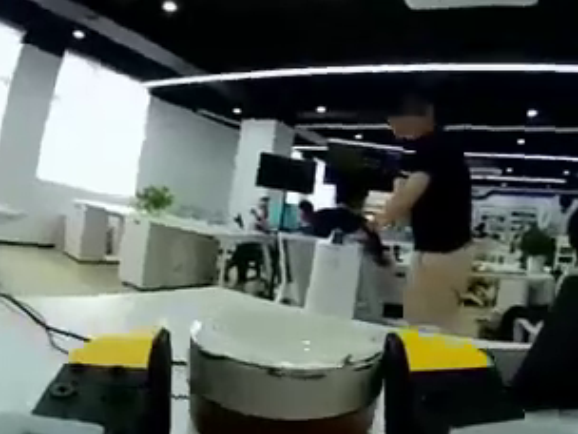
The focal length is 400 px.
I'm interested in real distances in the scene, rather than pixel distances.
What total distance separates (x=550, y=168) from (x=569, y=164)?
0.352m

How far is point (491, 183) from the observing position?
227.34 inches

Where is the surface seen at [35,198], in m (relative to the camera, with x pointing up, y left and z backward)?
(0.109, 3.063, -4.167)

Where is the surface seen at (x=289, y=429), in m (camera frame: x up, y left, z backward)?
(-0.055, -0.001, -0.093)

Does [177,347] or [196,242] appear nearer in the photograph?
[177,347]

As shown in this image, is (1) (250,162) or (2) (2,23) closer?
(2) (2,23)

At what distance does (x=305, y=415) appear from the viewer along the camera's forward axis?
3.69 inches

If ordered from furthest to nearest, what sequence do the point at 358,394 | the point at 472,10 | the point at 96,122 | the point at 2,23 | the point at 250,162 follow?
the point at 250,162 → the point at 96,122 → the point at 2,23 → the point at 472,10 → the point at 358,394

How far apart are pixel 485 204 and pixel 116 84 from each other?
5823 millimetres

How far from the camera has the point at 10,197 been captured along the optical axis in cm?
386.3

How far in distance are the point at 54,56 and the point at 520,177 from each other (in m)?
6.963

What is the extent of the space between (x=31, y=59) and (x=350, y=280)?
4.940 meters

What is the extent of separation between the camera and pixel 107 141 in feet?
16.747

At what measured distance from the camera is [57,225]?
175.81 inches

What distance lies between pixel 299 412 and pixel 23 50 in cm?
529.0

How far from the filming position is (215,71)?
5225 millimetres

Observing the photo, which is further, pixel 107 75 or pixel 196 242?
pixel 107 75

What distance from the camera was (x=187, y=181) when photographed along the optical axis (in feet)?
20.579

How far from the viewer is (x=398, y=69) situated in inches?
151.30

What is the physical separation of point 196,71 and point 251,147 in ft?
5.107

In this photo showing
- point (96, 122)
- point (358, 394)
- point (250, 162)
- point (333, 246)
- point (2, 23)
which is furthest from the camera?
point (250, 162)

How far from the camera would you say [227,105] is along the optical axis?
20.859ft

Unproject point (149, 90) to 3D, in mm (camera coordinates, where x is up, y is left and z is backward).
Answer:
(1908, 2161, -5693)
